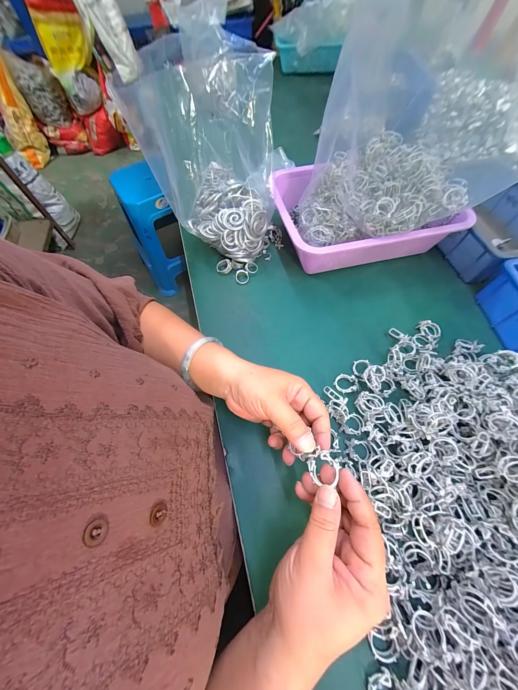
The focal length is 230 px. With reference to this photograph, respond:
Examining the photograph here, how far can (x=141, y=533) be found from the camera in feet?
0.49

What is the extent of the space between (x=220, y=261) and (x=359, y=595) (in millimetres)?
439

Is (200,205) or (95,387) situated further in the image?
(200,205)

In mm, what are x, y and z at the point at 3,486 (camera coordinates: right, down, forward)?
(-126, 70, 116)

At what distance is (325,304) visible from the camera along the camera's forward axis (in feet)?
1.30

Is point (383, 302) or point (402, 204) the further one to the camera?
point (383, 302)

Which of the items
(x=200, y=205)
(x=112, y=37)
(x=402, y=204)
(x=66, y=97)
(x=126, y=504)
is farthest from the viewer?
(x=66, y=97)

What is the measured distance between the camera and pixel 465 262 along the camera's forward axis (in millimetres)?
408

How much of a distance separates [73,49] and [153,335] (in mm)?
2348

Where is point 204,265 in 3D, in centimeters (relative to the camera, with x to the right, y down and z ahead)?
(-10.1, -14.8, 43.9)

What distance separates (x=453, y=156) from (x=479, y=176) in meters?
0.09

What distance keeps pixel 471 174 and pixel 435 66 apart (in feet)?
2.14

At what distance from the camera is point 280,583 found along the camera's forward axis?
6.51 inches

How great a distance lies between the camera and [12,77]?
1.46 metres

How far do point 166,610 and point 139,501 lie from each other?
64mm

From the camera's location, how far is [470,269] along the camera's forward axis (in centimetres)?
40.4

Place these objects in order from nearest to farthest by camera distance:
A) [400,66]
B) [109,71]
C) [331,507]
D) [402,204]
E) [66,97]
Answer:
[331,507]
[402,204]
[400,66]
[109,71]
[66,97]

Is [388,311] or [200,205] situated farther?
[200,205]

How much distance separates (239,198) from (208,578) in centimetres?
49.3

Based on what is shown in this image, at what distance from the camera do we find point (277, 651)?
152 millimetres

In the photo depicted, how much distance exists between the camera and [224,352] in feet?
0.87

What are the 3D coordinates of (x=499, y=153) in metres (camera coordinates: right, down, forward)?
(0.545, -0.436, 0.533)

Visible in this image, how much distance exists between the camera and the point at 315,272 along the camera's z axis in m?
0.42
